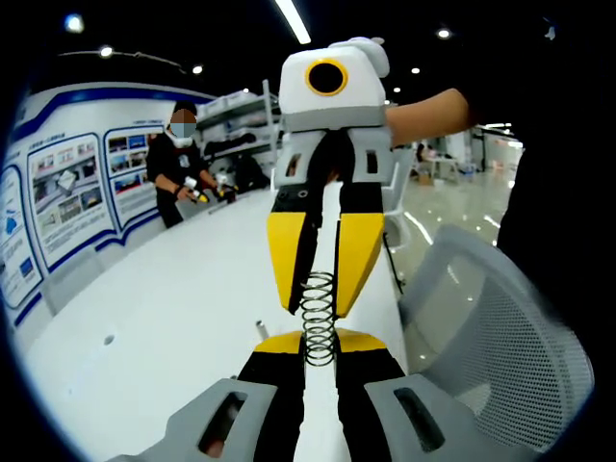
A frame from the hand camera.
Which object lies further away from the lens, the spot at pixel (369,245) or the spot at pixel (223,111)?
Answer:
The spot at pixel (223,111) is more distant.
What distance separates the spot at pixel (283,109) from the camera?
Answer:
12.9 cm.
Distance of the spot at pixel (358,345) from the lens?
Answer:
The depth is 8.3 cm.
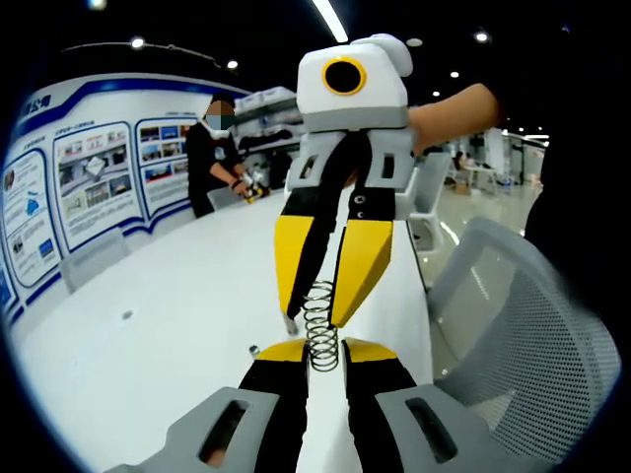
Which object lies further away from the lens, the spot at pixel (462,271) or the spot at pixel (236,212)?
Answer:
The spot at pixel (236,212) is more distant.
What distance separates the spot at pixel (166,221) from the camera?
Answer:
188.7 cm.
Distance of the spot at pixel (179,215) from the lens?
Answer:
The depth is 206.1 cm.
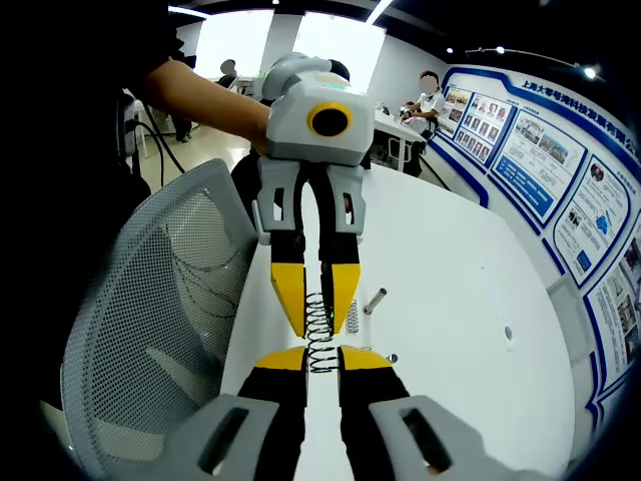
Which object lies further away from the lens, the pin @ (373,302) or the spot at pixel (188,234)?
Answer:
The pin @ (373,302) is more distant.
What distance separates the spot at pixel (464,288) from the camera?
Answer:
41.3 cm.
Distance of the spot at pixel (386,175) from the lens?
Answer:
The depth is 72.9 cm.
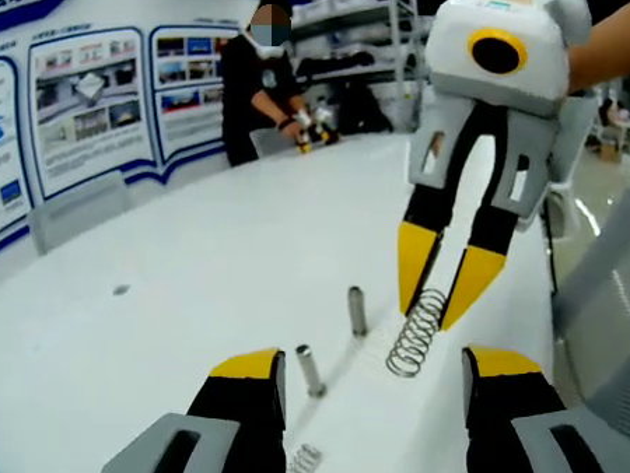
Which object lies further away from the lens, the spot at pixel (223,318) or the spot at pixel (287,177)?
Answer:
The spot at pixel (287,177) is more distant.
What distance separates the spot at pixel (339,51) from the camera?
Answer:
226.1 cm.
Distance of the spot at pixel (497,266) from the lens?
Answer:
The depth is 12.2 cm.
